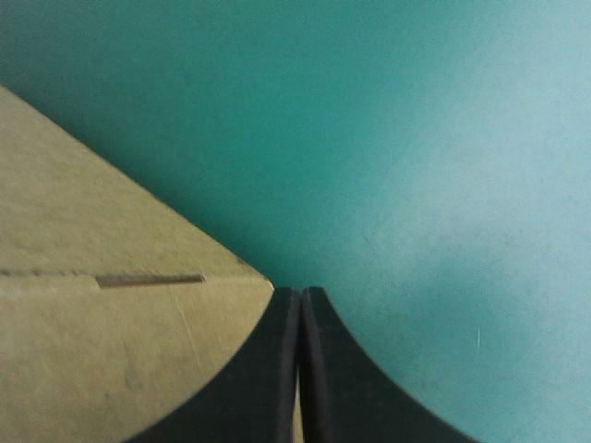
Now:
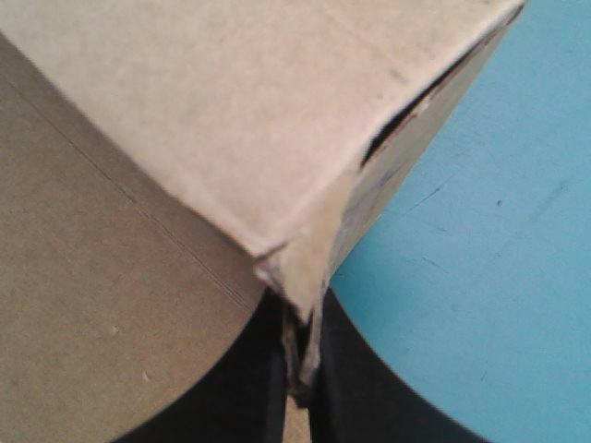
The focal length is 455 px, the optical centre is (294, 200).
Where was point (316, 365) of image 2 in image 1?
on the gripper
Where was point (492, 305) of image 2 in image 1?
out of view
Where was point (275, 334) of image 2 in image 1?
on the gripper
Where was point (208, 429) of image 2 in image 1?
on the gripper
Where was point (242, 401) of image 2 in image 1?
on the gripper
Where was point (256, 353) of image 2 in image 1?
on the gripper
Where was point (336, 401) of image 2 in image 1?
on the gripper
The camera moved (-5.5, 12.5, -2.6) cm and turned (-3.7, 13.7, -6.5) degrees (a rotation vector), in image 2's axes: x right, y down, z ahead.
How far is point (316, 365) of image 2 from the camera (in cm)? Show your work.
Same point in image 1: it moves with the camera, so can't triangulate
Estimated depth ≈ 8.8 cm
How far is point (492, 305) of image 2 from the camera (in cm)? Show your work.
Same point in image 1: out of view, so can't triangulate
Estimated depth ≈ 27.1 cm
